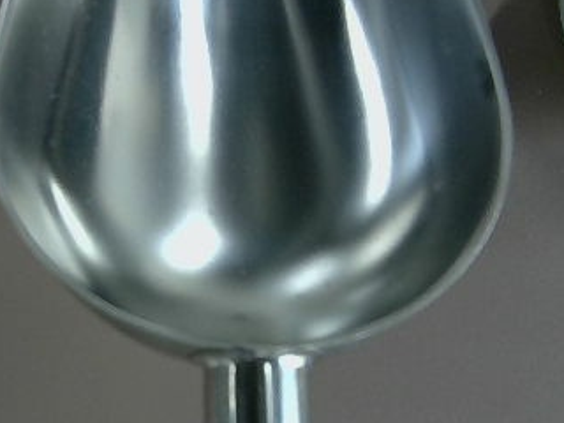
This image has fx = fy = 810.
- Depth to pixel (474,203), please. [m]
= 0.145
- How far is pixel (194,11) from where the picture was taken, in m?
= 0.133
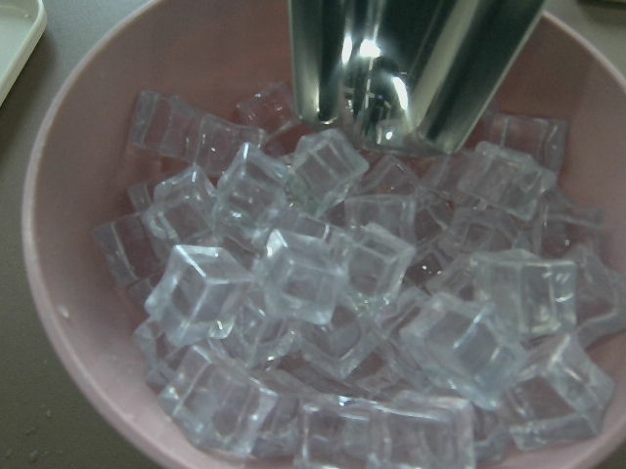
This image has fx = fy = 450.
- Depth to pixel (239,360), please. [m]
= 0.147
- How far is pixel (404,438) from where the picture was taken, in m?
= 0.129
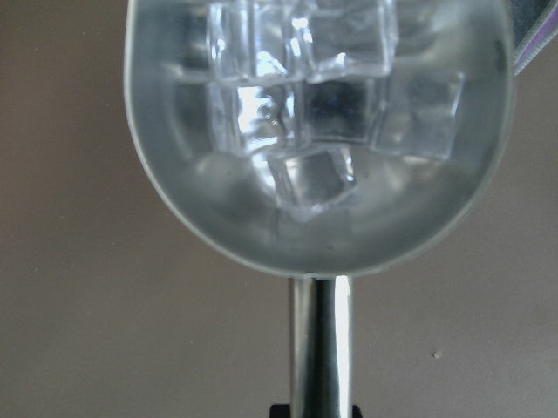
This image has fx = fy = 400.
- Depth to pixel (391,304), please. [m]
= 0.303
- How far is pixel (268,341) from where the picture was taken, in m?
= 0.302
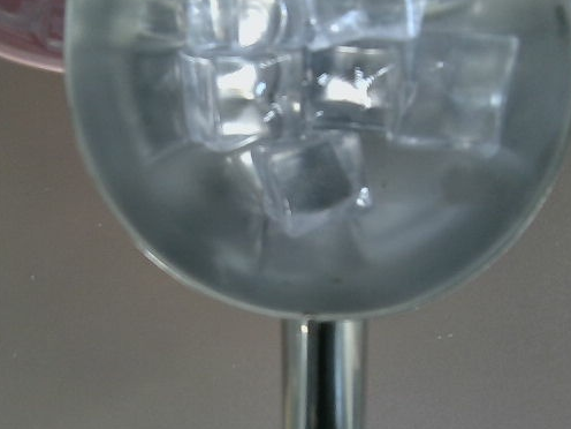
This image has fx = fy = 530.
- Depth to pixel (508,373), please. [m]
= 0.264
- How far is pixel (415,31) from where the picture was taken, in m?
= 0.119
